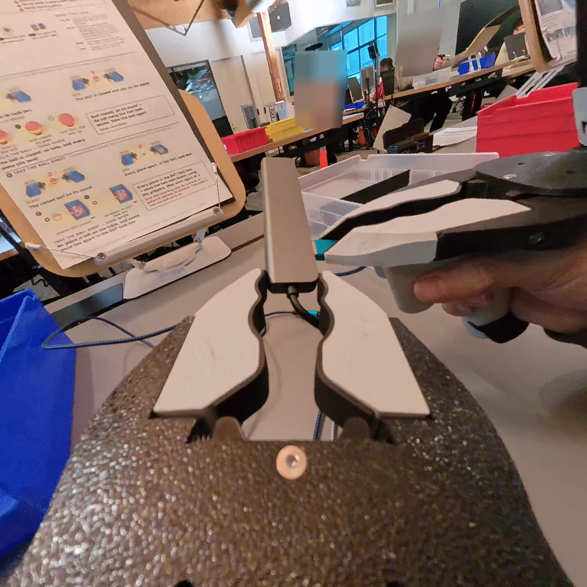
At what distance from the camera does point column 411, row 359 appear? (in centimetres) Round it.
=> About 8 cm
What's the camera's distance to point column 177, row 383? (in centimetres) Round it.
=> About 7 cm
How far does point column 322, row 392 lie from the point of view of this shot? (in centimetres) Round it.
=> About 7 cm
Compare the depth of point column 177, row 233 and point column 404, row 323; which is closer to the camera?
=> Point column 404, row 323
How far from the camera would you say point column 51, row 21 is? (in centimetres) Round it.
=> About 38 cm
